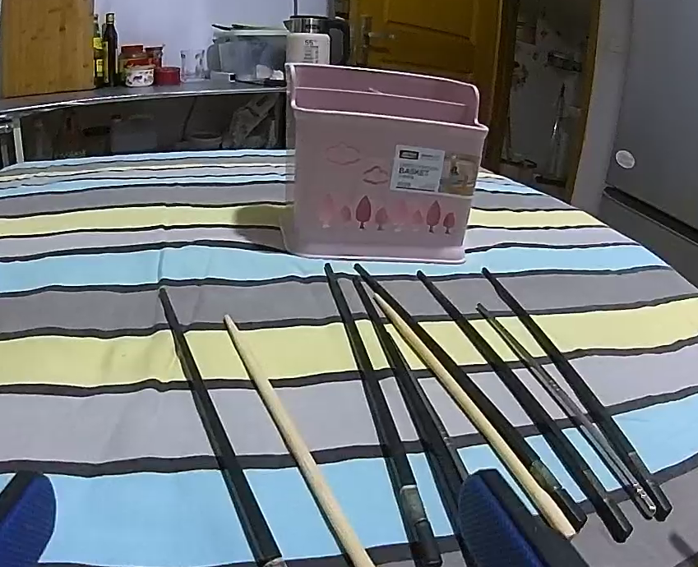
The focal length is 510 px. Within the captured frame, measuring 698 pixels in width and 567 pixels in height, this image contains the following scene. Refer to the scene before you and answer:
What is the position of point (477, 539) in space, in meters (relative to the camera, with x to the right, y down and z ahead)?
(0.030, 0.055, 0.099)

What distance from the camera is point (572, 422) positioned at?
0.243 m

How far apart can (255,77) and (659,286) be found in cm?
152.2

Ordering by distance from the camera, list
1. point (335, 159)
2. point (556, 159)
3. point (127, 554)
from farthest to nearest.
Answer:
point (556, 159) > point (335, 159) > point (127, 554)

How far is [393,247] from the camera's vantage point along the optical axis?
1.266ft

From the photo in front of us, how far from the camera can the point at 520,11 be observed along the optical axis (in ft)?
11.074

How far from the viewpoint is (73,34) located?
1.324 meters

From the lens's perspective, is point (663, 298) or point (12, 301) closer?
point (12, 301)

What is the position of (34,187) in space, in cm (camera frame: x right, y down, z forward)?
(-33.1, -11.1, 46.1)

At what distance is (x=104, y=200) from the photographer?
43.5cm

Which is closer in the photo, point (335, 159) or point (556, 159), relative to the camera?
point (335, 159)

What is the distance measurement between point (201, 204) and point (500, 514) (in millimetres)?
411

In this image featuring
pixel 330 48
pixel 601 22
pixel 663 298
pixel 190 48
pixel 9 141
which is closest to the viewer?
pixel 663 298

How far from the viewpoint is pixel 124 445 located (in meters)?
0.187

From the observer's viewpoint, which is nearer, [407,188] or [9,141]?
[407,188]

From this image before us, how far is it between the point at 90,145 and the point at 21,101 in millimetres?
302

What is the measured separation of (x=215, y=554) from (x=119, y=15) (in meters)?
1.804

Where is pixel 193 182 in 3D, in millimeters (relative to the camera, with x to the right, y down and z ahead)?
(-155, -105, 492)

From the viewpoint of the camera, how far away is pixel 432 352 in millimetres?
276

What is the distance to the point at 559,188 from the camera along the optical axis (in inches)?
146.07

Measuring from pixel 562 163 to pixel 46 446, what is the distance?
14.018 feet

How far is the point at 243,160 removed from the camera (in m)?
0.649

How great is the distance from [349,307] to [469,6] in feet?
6.792
